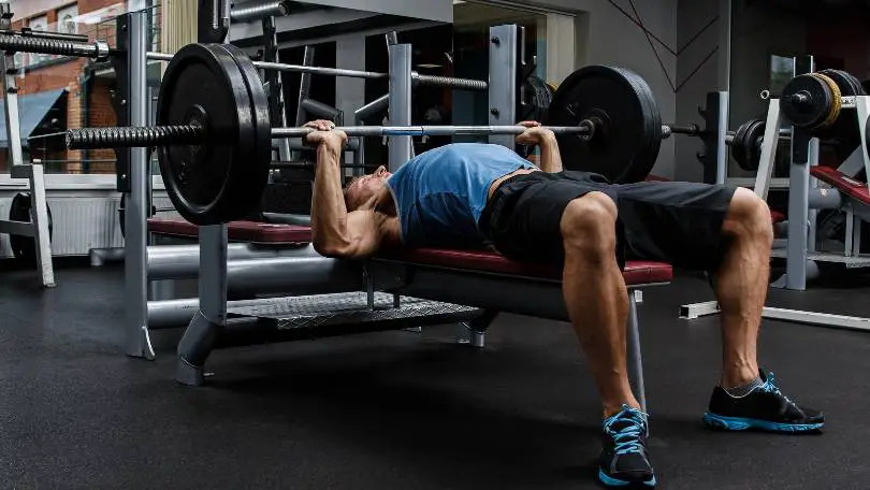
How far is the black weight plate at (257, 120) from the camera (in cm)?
187.3
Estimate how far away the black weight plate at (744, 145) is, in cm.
481.2
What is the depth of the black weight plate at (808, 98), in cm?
414.8
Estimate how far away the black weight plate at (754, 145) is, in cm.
478.5
